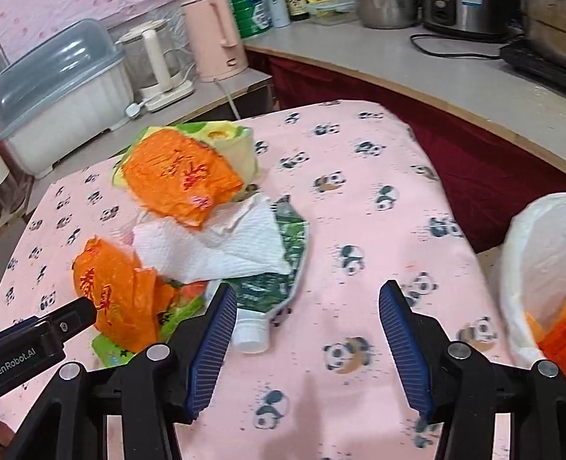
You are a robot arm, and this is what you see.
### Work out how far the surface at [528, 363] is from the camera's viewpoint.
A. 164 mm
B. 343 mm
A.

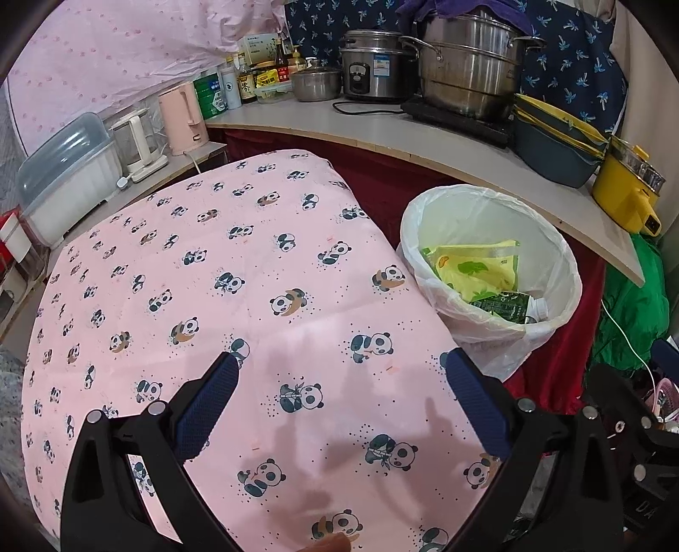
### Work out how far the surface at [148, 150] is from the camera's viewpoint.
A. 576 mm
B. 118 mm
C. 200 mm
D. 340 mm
A.

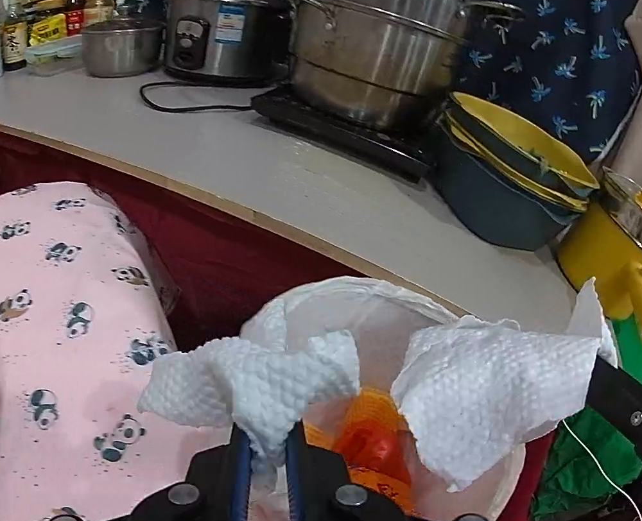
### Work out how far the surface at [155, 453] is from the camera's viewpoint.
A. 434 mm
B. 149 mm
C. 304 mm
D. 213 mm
D.

